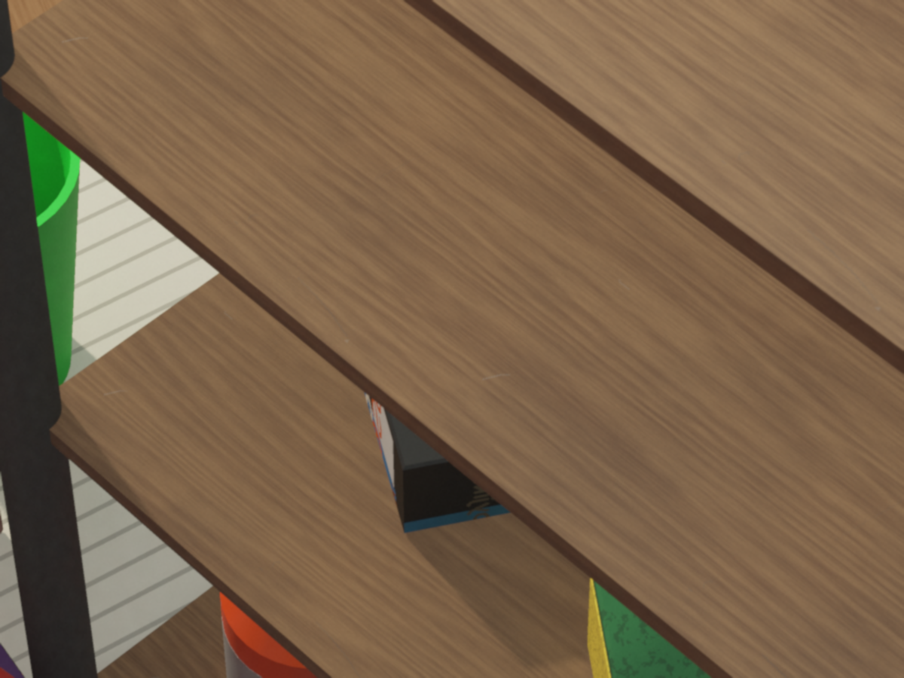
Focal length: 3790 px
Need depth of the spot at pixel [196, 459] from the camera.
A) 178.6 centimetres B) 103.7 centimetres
B) 103.7 centimetres
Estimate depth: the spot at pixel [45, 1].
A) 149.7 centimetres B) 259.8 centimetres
B) 259.8 centimetres
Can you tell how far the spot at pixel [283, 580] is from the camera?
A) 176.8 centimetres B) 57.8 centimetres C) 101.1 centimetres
C) 101.1 centimetres
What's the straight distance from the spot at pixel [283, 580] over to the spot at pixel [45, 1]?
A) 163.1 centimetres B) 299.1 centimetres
A) 163.1 centimetres
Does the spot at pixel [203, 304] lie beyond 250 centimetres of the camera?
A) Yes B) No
B) No
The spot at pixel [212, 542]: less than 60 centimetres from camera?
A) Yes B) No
B) No
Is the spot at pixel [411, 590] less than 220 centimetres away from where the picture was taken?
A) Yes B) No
A) Yes
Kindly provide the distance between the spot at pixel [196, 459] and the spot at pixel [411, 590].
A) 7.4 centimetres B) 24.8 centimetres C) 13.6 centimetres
A) 7.4 centimetres
